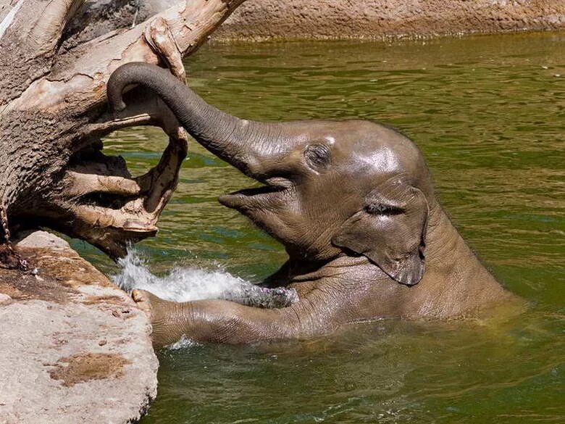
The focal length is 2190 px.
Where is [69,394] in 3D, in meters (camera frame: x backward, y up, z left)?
(-8.99, -0.75, 0.87)

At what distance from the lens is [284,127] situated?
42.0 ft

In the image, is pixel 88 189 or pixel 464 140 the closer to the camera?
pixel 88 189

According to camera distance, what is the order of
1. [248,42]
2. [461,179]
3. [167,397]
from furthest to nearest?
1. [248,42]
2. [461,179]
3. [167,397]

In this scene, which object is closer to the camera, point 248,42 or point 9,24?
point 9,24

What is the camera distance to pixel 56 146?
475 inches

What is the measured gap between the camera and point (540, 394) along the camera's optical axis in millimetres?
11617

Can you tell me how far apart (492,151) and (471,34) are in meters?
13.3

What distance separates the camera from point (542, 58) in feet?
101

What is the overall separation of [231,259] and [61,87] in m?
4.52

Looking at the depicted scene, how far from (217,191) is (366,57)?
42.4 ft

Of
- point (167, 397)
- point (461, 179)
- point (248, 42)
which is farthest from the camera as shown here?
point (248, 42)

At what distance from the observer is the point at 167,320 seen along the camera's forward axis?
39.1 feet

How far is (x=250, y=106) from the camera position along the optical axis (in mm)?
25234

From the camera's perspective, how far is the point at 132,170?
65.8 ft

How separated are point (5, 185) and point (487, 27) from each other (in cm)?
2377

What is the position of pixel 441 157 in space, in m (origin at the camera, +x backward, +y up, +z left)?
(-21.25, 0.53, -1.54)

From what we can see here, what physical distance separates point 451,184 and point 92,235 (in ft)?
22.9

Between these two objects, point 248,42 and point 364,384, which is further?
point 248,42

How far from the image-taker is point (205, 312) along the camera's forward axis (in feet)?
39.6

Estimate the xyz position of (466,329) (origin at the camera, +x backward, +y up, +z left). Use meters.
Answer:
(-13.34, -0.71, -1.12)

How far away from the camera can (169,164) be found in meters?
13.0

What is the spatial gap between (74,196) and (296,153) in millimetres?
1311
